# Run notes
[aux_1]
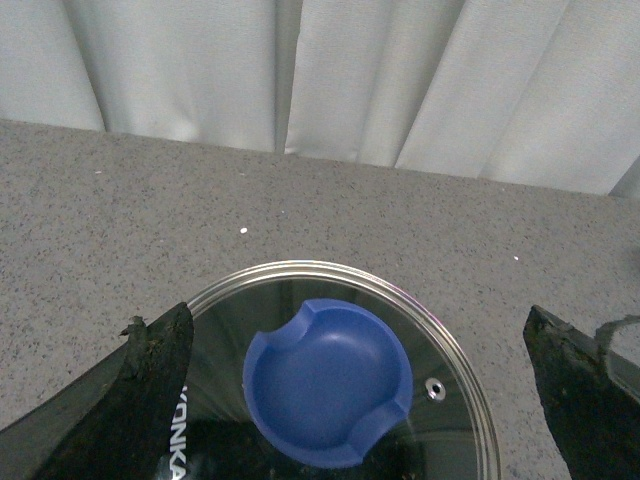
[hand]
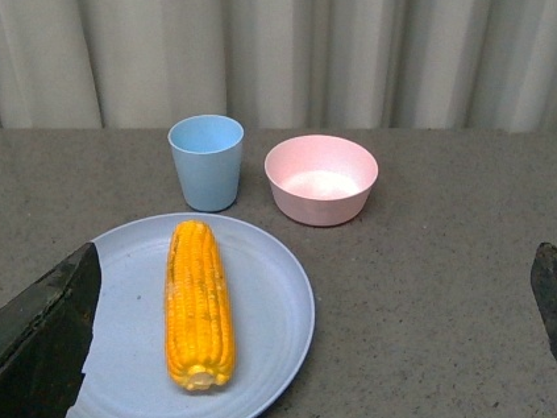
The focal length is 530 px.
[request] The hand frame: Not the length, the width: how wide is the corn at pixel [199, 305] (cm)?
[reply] I'd estimate 4.9 centimetres.
